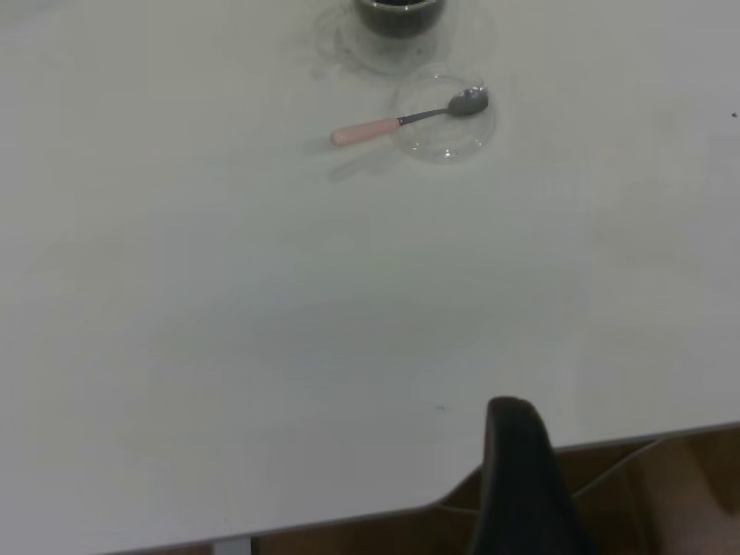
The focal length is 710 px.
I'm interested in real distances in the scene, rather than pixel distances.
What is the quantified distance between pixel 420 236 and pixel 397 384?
11.6cm

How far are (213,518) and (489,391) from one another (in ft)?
0.638

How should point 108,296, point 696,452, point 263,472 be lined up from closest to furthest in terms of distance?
point 263,472 → point 108,296 → point 696,452

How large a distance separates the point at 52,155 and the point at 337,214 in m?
0.233

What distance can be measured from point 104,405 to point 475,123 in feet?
1.138

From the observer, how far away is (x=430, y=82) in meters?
0.585

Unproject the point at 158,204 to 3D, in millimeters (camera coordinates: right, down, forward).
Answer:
(-167, -63, 544)

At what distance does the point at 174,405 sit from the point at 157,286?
91 millimetres

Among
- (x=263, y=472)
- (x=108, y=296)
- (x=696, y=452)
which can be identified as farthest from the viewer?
(x=696, y=452)

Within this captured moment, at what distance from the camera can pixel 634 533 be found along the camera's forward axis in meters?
1.126

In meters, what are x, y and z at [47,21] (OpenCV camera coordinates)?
(-0.289, -0.233, 0.627)

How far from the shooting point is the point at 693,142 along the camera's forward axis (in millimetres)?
554

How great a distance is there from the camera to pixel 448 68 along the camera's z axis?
0.591 meters

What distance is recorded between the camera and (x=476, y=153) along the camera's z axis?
1.824 ft

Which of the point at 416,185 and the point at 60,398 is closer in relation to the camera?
the point at 60,398

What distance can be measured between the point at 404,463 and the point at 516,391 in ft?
0.292

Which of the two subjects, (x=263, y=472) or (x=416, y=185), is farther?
(x=416, y=185)

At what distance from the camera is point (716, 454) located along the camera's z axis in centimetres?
118.1

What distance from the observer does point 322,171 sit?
0.553 metres

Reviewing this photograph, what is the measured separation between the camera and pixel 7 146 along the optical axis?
569 mm

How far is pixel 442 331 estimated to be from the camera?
49.4 centimetres

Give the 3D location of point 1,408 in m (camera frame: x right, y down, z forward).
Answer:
(-0.250, 0.082, 0.477)
